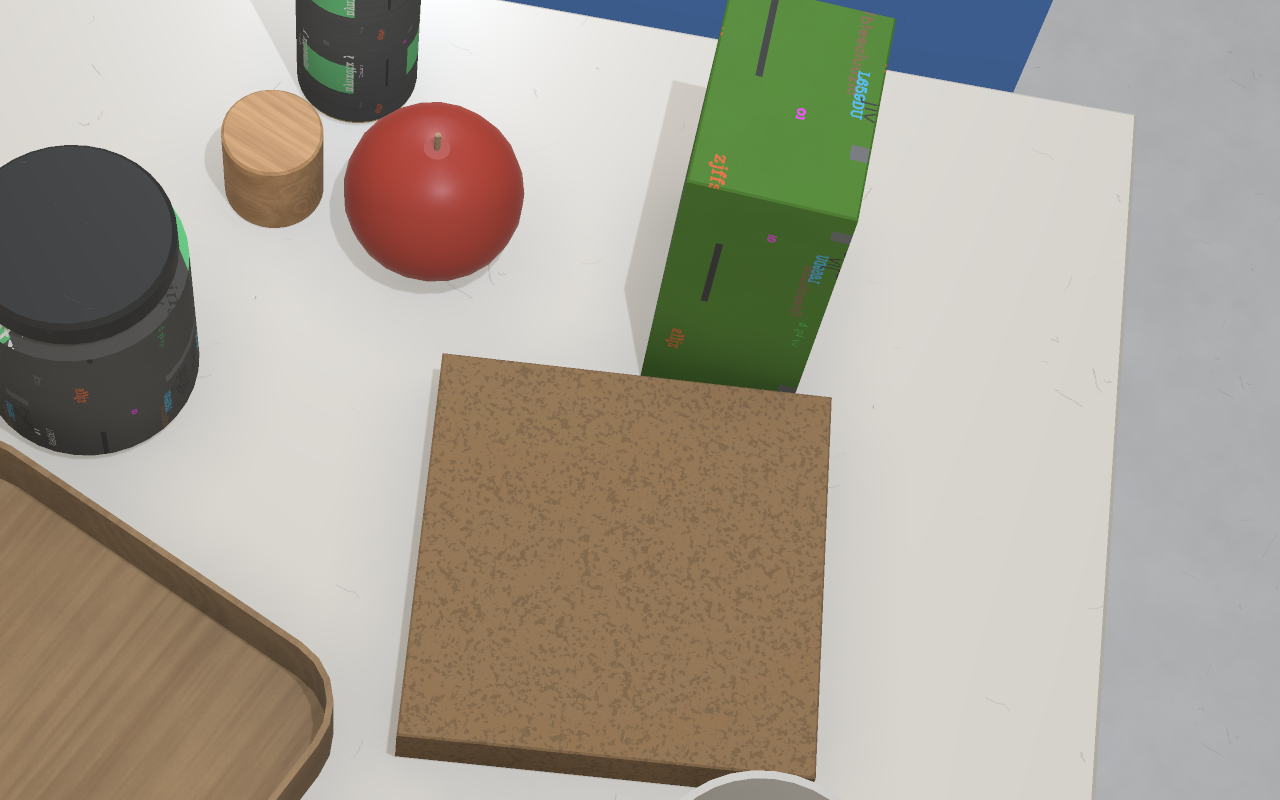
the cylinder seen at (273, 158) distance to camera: 41.9in
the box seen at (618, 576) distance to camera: 40.1in
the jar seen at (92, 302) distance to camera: 37.6in
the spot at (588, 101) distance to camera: 45.2in
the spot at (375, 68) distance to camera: 42.9in
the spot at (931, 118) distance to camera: 45.9in
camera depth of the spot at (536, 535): 40.3in
